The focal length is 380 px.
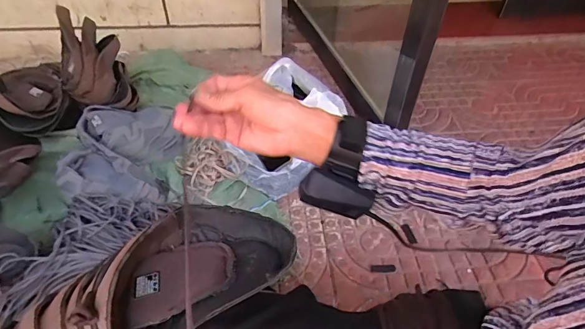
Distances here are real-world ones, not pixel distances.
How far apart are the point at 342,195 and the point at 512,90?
1.454 metres

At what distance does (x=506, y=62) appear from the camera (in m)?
1.684

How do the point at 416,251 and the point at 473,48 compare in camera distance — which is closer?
the point at 416,251

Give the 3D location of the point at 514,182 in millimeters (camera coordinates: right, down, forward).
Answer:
(190, 16, 326)

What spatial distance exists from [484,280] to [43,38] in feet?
5.478

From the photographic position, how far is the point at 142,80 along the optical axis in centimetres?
131.3

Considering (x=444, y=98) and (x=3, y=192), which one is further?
(x=444, y=98)

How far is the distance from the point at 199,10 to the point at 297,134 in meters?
1.264

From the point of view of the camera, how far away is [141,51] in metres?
1.504

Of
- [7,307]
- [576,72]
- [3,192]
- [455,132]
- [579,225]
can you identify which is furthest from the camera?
[576,72]

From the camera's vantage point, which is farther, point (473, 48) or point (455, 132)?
point (473, 48)

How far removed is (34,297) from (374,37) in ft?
5.706

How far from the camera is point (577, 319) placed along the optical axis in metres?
0.208

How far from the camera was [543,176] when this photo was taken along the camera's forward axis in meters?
0.294

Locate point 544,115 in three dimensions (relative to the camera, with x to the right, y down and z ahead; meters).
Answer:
(0.900, -0.175, 1.365)

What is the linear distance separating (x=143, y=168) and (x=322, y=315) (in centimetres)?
81.3

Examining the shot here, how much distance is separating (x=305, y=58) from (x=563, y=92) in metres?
1.015

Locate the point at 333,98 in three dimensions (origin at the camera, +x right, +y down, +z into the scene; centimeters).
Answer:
(11.3, -17.9, 103.8)

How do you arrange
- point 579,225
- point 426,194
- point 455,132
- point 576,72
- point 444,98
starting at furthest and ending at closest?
point 576,72, point 444,98, point 455,132, point 426,194, point 579,225

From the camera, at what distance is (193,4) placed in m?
1.424

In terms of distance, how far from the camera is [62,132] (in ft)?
3.785

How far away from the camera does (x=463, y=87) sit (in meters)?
1.511

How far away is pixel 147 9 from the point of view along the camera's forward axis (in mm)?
1423
